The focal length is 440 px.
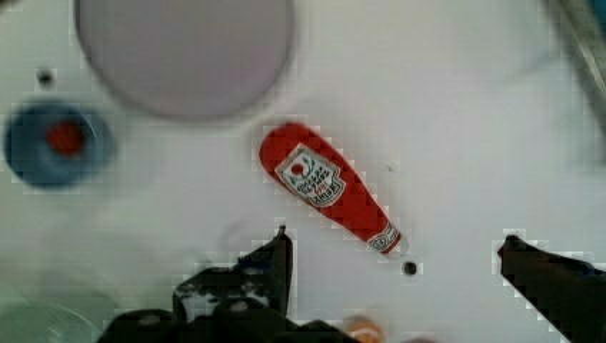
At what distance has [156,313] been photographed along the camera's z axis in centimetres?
9.7

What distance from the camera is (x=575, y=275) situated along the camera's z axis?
12.7cm

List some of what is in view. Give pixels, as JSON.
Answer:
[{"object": "Ketchup", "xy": [325, 187]}]
